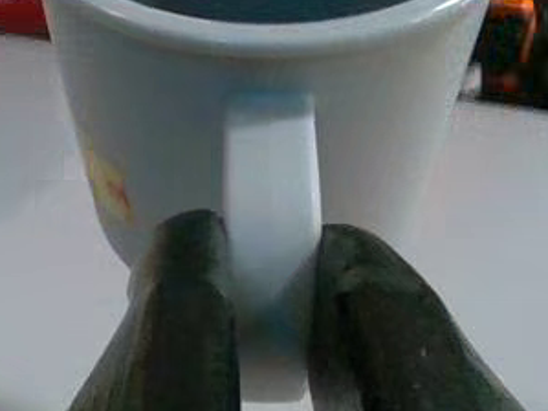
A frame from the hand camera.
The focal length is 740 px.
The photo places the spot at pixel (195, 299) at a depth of 7.2 centimeters.
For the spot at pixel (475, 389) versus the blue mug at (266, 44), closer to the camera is the spot at pixel (475, 389).
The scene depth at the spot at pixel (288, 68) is 9.6 centimeters.
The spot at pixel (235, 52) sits 9.3 centimeters from the camera.
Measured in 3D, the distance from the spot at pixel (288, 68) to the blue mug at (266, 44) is 0.5 centimeters.
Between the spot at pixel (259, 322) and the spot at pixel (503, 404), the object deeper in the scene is the spot at pixel (259, 322).
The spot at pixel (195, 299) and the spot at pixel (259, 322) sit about 2.0 centimeters from each other.
